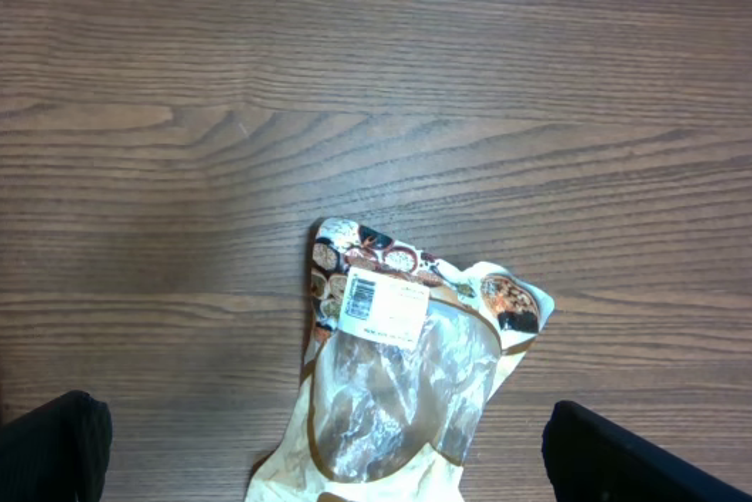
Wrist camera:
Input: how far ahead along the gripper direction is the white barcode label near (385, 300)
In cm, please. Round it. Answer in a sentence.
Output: In the gripper's forward direction, the gap from the tips to the white barcode label near (385, 300) measures 16cm.
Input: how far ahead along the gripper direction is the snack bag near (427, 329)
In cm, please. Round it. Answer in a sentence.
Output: In the gripper's forward direction, the gap from the tips to the snack bag near (427, 329) measures 16cm.
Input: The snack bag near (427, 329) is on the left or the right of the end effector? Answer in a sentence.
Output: With respect to the fingers, the snack bag near (427, 329) is located on the right.
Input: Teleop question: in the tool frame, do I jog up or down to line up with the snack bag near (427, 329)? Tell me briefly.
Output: Shift down.
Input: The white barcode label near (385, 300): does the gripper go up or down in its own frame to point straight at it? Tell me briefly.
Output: You'd move down.
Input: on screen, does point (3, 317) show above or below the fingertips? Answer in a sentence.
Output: Point (3, 317) appears above the fingertips in the picture.
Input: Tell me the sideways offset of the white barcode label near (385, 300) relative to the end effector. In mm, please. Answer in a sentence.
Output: Measured sideways from the fingers, the position of the white barcode label near (385, 300) is 36mm right.
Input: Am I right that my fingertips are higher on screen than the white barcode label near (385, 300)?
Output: No.
